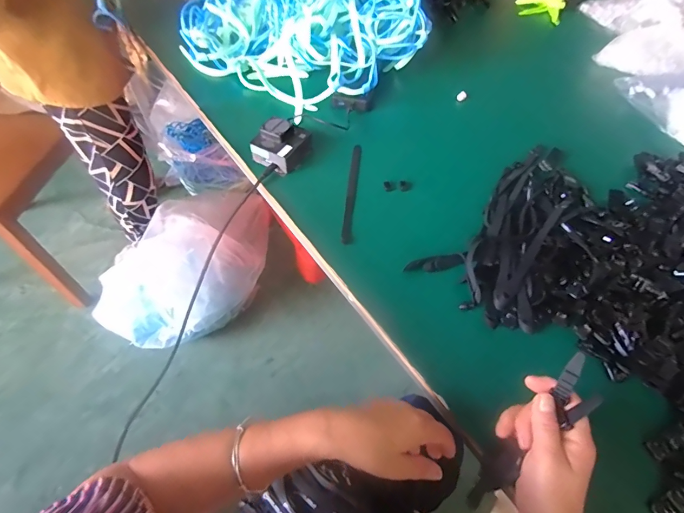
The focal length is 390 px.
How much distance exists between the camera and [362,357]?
46.60 inches

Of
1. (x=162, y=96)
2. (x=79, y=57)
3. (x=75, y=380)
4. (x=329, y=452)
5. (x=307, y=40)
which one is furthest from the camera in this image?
(x=162, y=96)

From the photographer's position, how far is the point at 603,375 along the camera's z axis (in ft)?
1.433

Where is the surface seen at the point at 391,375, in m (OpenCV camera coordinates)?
(0.144, 0.345, 1.128)

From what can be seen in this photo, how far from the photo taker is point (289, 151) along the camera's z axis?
60.1 centimetres

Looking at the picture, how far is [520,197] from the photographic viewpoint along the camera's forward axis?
0.585 metres

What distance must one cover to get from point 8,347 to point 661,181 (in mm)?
1656

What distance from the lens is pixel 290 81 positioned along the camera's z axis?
74.1cm

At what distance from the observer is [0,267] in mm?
1376

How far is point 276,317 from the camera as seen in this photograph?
1268 millimetres

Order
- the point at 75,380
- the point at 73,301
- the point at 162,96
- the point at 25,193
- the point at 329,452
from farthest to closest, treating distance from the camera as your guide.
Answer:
the point at 162,96 > the point at 73,301 > the point at 75,380 > the point at 25,193 > the point at 329,452

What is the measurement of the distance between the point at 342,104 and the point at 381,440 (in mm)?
572

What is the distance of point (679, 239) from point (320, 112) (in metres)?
0.588

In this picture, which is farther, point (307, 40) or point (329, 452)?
point (307, 40)

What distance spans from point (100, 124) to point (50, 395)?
30.17 inches

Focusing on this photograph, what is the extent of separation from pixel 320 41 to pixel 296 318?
0.823 m

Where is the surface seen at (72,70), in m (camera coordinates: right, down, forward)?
(-0.558, -0.385, 0.805)

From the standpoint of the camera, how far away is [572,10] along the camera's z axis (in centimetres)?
100.4

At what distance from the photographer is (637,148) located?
0.664 m

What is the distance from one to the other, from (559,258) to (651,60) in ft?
2.074

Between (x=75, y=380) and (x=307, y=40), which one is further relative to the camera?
(x=75, y=380)

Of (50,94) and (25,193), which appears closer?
(50,94)

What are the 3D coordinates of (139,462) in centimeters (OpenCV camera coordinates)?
(-17.7, 18.0, 33.9)
